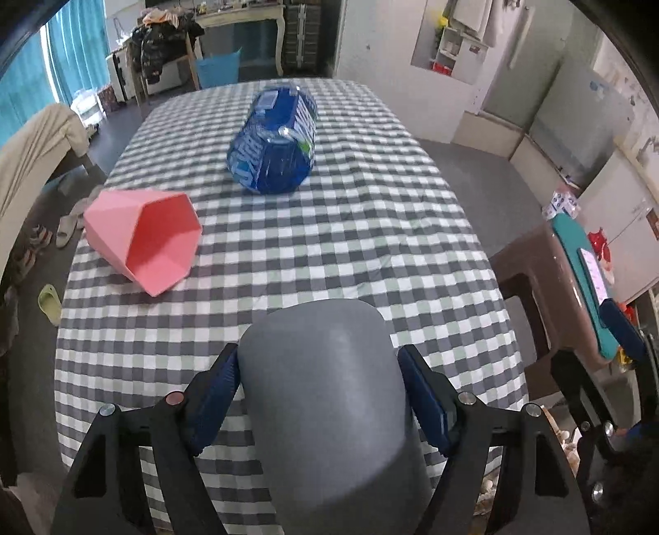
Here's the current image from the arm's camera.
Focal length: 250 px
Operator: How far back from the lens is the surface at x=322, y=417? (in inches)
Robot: It's 3.0in away.
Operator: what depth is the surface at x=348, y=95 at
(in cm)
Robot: Approximately 32.5cm.
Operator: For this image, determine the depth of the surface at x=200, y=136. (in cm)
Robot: The surface at x=200, y=136 sits about 25.2cm away.
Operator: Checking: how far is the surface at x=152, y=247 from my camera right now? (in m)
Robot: 0.165m from the camera.
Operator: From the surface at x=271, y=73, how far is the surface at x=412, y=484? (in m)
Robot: About 2.492m apart.
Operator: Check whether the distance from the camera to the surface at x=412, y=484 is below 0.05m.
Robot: No.
